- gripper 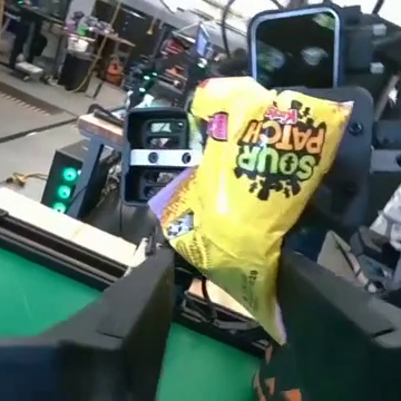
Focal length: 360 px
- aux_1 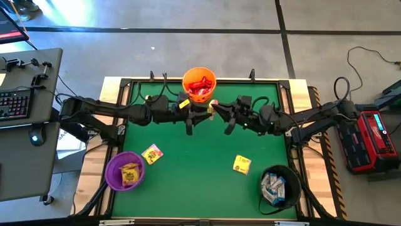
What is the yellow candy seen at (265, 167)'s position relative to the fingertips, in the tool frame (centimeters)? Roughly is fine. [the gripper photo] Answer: 1 cm to the right, 3 cm up and 0 cm forward to reach the yellow candy seen at (265, 167).
